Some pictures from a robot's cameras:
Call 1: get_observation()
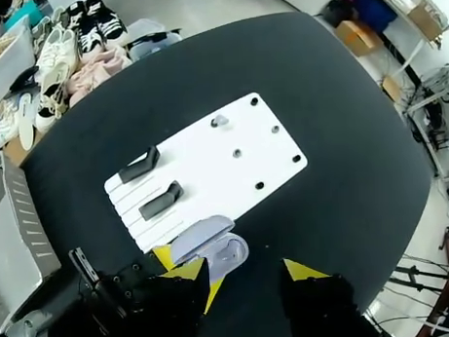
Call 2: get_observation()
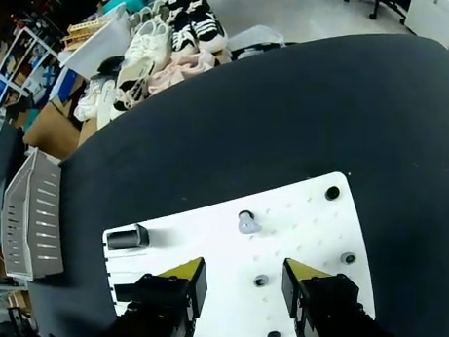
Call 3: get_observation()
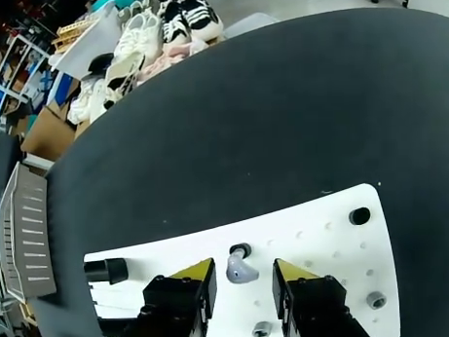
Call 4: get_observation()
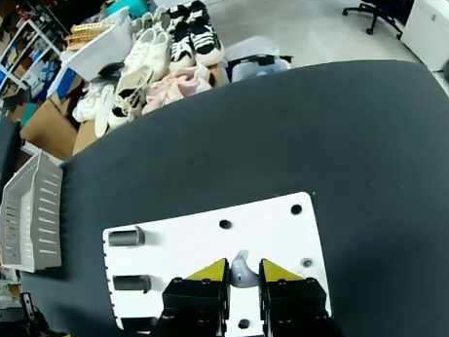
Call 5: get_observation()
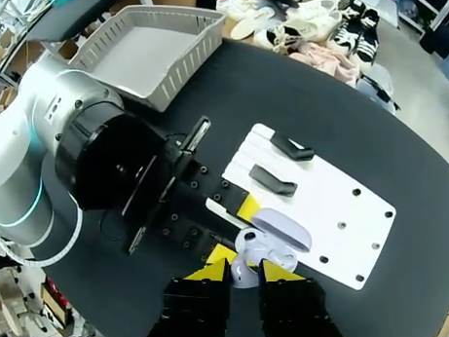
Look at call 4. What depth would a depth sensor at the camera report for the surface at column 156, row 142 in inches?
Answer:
12.1 inches.
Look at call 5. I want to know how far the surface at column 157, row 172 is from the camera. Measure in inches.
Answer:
6.2 inches.
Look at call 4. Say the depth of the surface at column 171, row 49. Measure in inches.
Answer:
28.8 inches.
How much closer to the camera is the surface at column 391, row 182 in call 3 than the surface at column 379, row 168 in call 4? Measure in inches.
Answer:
3.9 inches.
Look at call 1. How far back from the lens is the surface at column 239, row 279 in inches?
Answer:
11.1 inches.
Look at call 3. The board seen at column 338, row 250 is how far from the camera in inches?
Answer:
4.3 inches.
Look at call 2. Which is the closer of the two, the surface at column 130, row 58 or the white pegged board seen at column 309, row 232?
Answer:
The white pegged board seen at column 309, row 232.
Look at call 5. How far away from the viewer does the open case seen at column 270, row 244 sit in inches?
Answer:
5.4 inches.
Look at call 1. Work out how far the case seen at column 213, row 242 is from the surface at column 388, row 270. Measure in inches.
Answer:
18.1 inches.
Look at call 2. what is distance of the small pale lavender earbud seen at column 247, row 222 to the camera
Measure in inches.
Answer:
5.9 inches.
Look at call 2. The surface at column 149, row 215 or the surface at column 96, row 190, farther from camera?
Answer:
The surface at column 96, row 190.
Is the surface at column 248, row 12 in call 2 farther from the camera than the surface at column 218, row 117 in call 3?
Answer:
Yep.
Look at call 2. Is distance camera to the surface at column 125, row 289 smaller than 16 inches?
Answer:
Yep.
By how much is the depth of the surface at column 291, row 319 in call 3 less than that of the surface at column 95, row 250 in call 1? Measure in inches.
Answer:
8.0 inches.
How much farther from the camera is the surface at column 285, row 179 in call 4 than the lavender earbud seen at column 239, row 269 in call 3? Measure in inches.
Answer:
5.5 inches.
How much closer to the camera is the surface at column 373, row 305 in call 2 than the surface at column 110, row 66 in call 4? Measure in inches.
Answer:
21.6 inches.
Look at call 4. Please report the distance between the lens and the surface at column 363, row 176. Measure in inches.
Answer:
8.4 inches.
